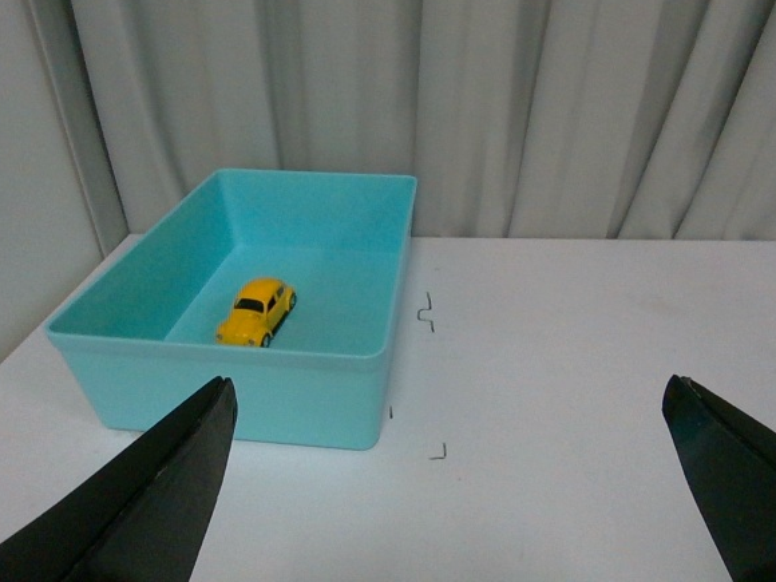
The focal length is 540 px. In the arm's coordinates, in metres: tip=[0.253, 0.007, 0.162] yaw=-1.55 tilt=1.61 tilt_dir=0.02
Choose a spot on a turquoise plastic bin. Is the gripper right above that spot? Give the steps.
Turquoise plastic bin: pixel (369, 383)
Where the gripper would land: below the image
Error right in the image: about -0.021 m
Error up in the image: about 0.202 m
Image right, in the arm's axes = (cos(yaw), sin(yaw)) = (cos(-1.55), sin(-1.55)) = (0.021, -1.000)
Image up, in the arm's axes = (-sin(yaw), cos(yaw)) = (1.000, 0.021)
Move = error right * image right + error up * image up = -0.021 * (0.021, -1.000) + 0.202 * (1.000, 0.021) = (0.202, 0.025) m
New position = tip + move = (0.253, 0.007) + (0.202, 0.025) = (0.455, 0.032) m
Distance to move = sqrt(0.202^2 + 0.025^2) = 0.204 m
Lined up (within 0.02 m)? 0.204 >= 0.02, so no
